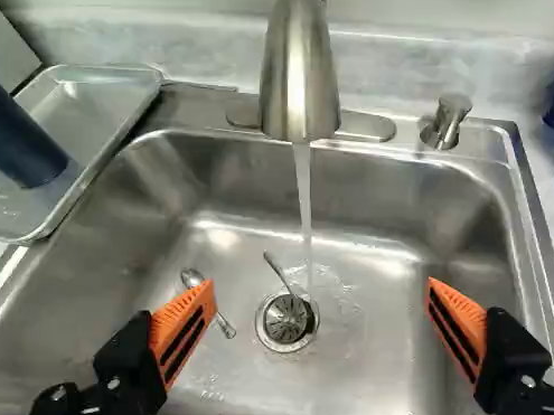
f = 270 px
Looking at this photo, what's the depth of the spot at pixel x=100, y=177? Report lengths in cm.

39.4 centimeters

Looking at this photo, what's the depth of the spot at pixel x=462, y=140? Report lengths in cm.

35.2 centimeters

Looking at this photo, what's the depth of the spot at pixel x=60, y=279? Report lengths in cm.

36.5 centimeters

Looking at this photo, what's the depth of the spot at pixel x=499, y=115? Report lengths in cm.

37.0 centimeters

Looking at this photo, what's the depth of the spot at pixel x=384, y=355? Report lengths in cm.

39.7 centimeters

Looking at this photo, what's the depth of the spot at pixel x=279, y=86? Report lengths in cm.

15.7 centimeters

